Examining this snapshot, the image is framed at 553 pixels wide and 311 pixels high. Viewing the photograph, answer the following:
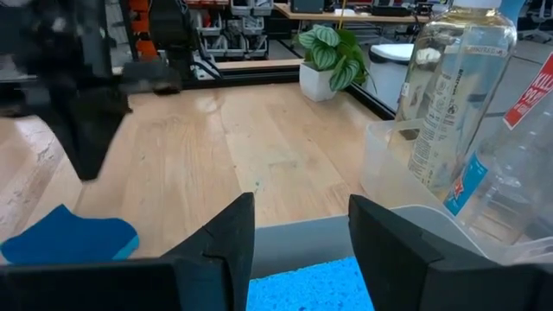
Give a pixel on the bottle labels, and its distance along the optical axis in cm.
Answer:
(441, 122), 28.2 cm

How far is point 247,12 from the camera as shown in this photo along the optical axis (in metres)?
2.004

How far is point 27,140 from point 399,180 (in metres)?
0.541

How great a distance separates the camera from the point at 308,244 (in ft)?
0.717

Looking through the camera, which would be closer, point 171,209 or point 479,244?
point 479,244

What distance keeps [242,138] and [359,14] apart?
6.932 feet

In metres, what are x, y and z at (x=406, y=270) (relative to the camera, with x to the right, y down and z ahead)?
(0.031, 0.027, 0.067)

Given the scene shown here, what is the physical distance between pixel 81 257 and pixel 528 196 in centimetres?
37.2

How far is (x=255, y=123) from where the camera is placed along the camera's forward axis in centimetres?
51.0

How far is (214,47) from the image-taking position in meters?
2.131

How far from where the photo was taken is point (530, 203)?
0.642 feet

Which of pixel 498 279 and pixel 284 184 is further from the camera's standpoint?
pixel 284 184

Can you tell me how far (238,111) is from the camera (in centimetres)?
54.4

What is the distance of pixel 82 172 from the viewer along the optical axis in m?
0.255

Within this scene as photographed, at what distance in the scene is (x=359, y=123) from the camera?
1.729 ft

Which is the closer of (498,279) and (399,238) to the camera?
(498,279)

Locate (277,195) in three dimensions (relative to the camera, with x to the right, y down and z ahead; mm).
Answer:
(0, 48, 356)

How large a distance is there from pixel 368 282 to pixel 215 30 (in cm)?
225.7
